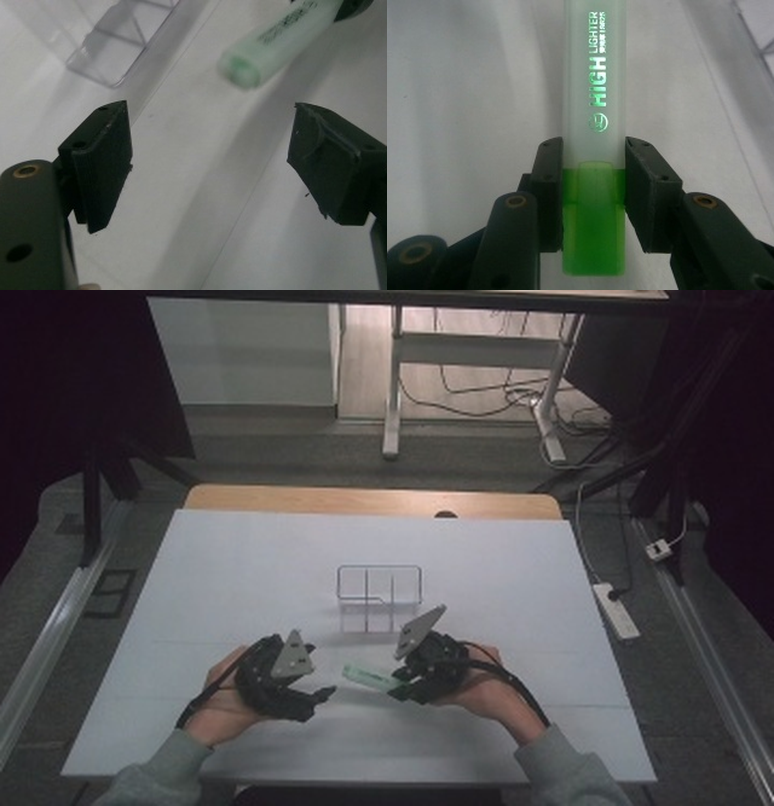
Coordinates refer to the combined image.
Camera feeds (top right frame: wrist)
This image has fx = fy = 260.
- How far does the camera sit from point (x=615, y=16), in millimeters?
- 85mm.
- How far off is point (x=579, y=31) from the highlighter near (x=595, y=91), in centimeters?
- 2.0cm.
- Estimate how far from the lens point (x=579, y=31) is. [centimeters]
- 8.4cm.
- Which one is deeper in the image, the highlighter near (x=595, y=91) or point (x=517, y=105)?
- Point (x=517, y=105).
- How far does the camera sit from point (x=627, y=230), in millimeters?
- 122mm.
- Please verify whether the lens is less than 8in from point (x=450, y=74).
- Yes.
